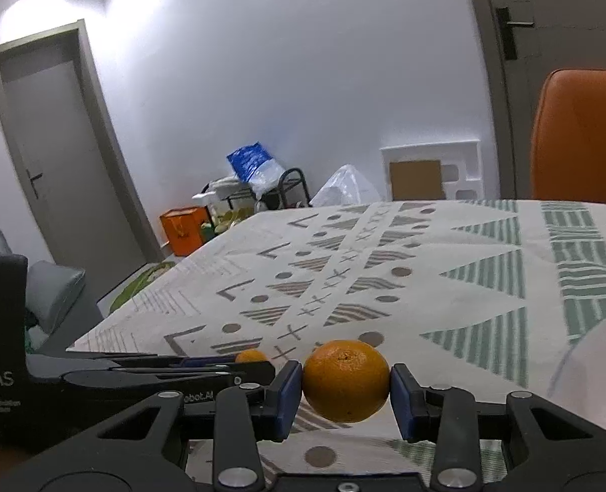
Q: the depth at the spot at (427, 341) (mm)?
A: 233 mm
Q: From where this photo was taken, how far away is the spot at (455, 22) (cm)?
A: 123.4 cm
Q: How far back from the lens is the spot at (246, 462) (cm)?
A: 5.9 cm
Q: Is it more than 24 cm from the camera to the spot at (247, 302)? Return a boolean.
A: true
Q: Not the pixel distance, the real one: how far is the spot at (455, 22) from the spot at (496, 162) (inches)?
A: 24.8 in
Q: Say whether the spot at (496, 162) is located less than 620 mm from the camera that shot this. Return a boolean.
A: false
